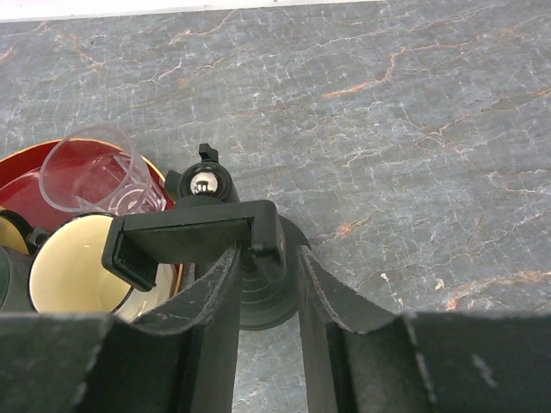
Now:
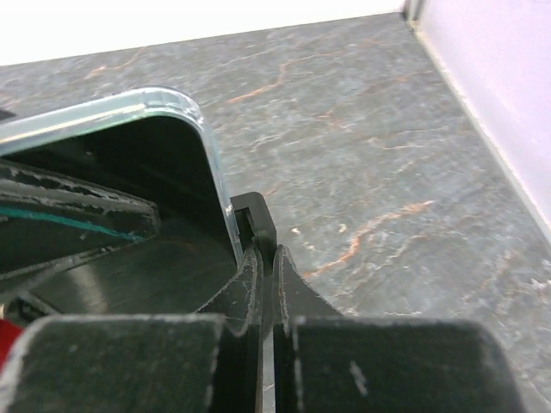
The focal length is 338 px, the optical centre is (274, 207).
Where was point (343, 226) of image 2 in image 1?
[440, 282]
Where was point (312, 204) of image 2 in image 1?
[408, 247]
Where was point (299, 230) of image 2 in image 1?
[388, 276]
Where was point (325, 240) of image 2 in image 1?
[416, 295]
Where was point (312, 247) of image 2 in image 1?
[400, 300]
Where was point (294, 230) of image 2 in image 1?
[382, 275]
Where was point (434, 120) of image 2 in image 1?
out of view
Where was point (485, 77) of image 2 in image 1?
out of view
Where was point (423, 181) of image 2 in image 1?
[549, 243]
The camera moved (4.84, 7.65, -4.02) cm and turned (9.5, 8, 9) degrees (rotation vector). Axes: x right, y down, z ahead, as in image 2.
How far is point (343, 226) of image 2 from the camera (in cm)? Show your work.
In image 1: (440, 282)
Lens distortion: small
With the camera's turn undone = (440, 282) rotated by (-9.5, -8, -9) degrees = (404, 313)
Disparity in y = 313 - 226 = 87 px
Pixels from centre = 313 - 207 = 106 px
Depth = (focal length · move down - pixels from centre · move ahead) / disparity = (338 · 7.65 - 106 · (-4.02)) / 87 = (2585.7 - (-426.12)) / 87 = 3011.82 / 87 = 34.6 cm
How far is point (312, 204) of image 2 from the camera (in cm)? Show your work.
In image 1: (408, 247)
Lens distortion: small
With the camera's turn undone = (408, 247) rotated by (-9.5, -8, -9) degrees = (368, 284)
Disparity in y = 284 - 204 = 80 px
Pixels from centre = 284 - 207 = 77 px
Depth = (focal length · move down - pixels from centre · move ahead) / disparity = (338 · 7.65 - 77 · (-4.02)) / 80 = (2585.7 - (-309.54)) / 80 = 2895.24 / 80 = 36.2 cm
